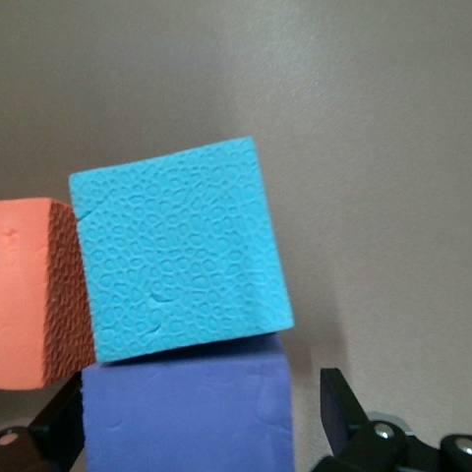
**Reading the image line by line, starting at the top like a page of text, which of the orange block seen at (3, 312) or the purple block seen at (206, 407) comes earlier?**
the orange block

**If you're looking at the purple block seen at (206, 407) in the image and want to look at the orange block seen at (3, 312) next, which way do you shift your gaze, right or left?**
left

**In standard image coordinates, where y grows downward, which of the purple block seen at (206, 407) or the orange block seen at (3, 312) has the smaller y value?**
the orange block

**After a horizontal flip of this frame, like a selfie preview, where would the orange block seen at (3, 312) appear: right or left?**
right

